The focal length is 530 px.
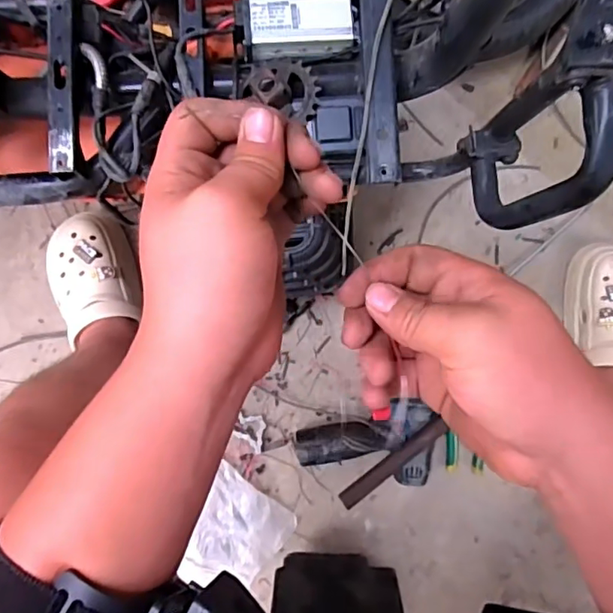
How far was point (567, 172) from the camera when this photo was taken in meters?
0.787

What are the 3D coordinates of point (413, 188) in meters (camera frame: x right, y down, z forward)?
(0.156, -0.172, 0.773)

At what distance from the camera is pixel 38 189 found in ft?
1.746

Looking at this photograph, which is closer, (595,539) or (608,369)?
(595,539)

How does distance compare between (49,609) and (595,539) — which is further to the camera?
(595,539)

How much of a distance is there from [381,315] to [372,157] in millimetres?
269

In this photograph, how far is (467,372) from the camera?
226 mm

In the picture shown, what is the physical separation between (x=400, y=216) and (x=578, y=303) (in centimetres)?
27.7

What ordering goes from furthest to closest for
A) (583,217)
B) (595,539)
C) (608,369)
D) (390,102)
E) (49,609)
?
1. (583,217)
2. (608,369)
3. (390,102)
4. (595,539)
5. (49,609)

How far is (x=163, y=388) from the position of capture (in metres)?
0.215

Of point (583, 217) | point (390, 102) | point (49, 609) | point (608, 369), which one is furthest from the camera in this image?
point (583, 217)

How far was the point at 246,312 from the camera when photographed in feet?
0.703

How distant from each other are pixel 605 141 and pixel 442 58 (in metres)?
0.240

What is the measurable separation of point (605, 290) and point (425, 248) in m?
0.560

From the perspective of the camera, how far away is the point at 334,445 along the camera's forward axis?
757 millimetres

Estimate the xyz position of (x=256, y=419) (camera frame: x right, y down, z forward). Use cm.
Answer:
(-7.4, 16.8, 80.5)

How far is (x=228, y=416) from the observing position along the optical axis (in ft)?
0.778

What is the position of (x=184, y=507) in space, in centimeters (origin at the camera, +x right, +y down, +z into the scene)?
(-5.2, 8.5, 23.2)

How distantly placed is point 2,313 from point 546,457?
2.744ft

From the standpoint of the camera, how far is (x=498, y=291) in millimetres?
242

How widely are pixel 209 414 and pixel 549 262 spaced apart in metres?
0.686

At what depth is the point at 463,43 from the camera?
1.424 feet

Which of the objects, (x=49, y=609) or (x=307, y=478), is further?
(x=307, y=478)
